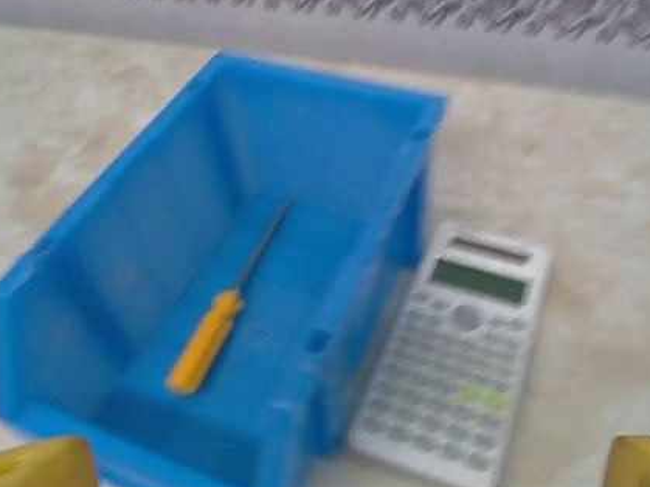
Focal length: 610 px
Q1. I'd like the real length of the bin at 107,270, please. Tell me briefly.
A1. Measured end to end, the bin at 107,270 is approximately 0.24 m.

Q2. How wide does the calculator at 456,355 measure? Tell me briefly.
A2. Edge to edge, the calculator at 456,355 spans 0.08 m.

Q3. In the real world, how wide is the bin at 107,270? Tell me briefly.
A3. Edge to edge, the bin at 107,270 spans 0.17 m.

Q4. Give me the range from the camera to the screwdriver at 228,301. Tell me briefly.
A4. The z-distance from the camera to the screwdriver at 228,301 is 0.37 m.

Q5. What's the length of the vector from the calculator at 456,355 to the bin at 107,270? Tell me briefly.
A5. Between the calculator at 456,355 and the bin at 107,270, the distance is 0.20 m.

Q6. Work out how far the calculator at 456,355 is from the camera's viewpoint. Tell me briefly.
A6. In this image, the depth of the calculator at 456,355 is roughly 0.35 m.

